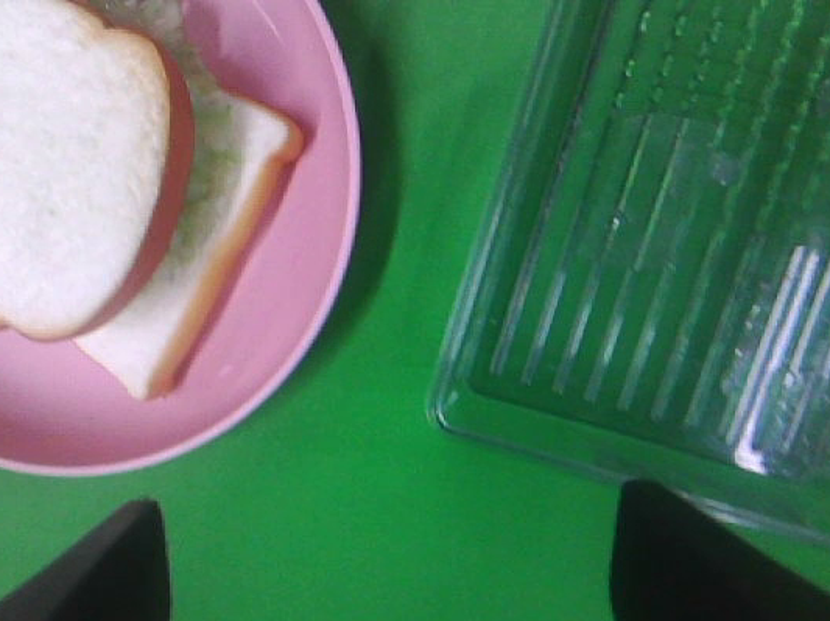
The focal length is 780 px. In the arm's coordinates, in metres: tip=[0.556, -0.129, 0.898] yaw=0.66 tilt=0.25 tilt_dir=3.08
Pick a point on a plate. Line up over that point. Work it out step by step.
Plate: pixel (22, 405)
Going straight down, the gripper lands at: (450, 350)
Offset right in the image ≈ -0.153 m
Offset up in the image ≈ -0.026 m
Image right, in the arm's axes = (cos(yaw), sin(yaw)) = (cos(0.66), sin(0.66)) = (0.790, 0.613)
Image up, in the arm's axes = (-sin(yaw), cos(yaw)) = (-0.613, 0.790)
Move = offset right × image right + offset up × image up = -0.153 × (0.790, 0.613) + (-0.026) × (-0.613, 0.790) = (-0.105, -0.114) m
New position = tip + move = (0.556, -0.129) + (-0.105, -0.114) = (0.451, -0.243) m
Distance to move = √((-0.105)² + (-0.114)²) = 0.155 m
Lined up before the move (within 0.02 m)? 0.155 ≥ 0.02, so no
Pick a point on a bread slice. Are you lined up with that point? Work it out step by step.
Bread slice: pixel (36, 123)
Going straight down, the gripper lands at: (450, 350)
Offset right in the image ≈ -0.118 m
Offset up in the image ≈ 0.070 m
Image right, in the arm's axes = (cos(yaw), sin(yaw)) = (cos(0.66), sin(0.66)) = (0.790, 0.613)
Image up, in the arm's axes = (-sin(yaw), cos(yaw)) = (-0.613, 0.790)
Move = offset right × image right + offset up × image up = -0.118 × (0.790, 0.613) + 0.070 × (-0.613, 0.790) = (-0.136, -0.017) m
New position = tip + move = (0.556, -0.129) + (-0.136, -0.017) = (0.420, -0.146) m
Distance to move = √((-0.136)² + (-0.017)²) = 0.137 m
Lined up (within 0.02 m)? 0.137 ≥ 0.02, so no
